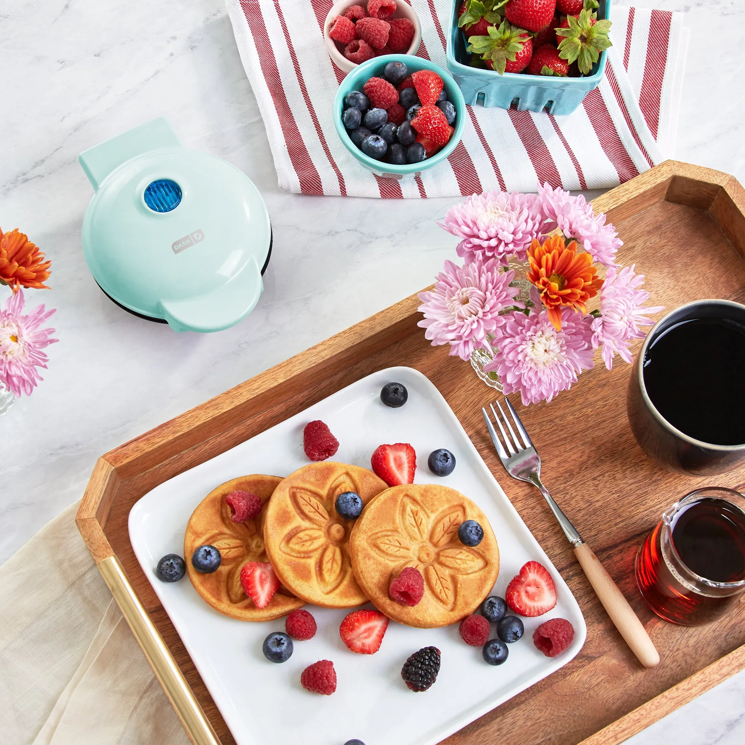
(1) Assess if the teal ceramic bowl at (377, 70) is at a larger distance from the camera than the flower-shaped waffle at (424, 549). (Y/N)
Solution: Y
(2) What's the depth to the mint green waffle maker at (173, 231) (mm)?
Solution: about 792 millimetres
(3) Depth reading at the silver fork at (588, 561) (mm)?
Solution: about 733 millimetres
